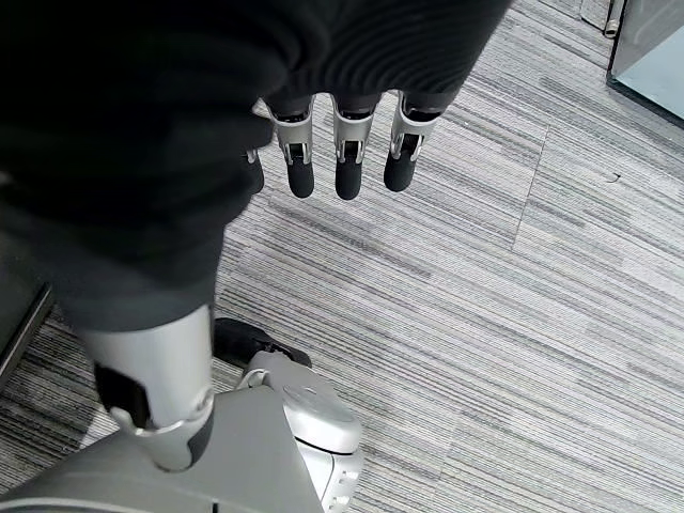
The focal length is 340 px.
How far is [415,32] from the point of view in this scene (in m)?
0.072

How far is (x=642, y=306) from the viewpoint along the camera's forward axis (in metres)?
0.615

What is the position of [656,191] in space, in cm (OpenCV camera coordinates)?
(66.0, -15.8, 66.6)

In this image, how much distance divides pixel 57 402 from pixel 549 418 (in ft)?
2.478

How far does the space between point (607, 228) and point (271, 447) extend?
0.747 m

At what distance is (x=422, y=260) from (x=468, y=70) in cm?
50.9

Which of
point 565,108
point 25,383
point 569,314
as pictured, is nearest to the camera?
point 25,383

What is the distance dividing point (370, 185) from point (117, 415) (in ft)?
1.874

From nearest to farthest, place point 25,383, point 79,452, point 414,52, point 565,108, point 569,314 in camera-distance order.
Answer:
point 414,52 < point 79,452 < point 25,383 < point 569,314 < point 565,108

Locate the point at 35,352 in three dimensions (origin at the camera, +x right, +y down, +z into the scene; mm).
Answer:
(-414, 115, 478)

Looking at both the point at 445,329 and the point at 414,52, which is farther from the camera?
the point at 445,329

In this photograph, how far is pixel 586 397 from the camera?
1.875 ft

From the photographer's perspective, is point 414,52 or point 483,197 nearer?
point 414,52

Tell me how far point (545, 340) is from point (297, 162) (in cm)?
59.0

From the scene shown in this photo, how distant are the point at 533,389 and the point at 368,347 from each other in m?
0.289

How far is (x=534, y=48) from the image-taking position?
69.6 cm

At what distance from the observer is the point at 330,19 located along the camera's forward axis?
62 mm

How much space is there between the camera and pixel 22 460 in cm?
45.2

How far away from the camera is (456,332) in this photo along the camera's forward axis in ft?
1.857

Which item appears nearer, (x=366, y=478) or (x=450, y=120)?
(x=366, y=478)

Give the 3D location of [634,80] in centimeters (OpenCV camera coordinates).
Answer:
(61.0, -37.7, 65.6)

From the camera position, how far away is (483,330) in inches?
22.52

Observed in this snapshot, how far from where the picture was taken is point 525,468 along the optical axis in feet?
1.768
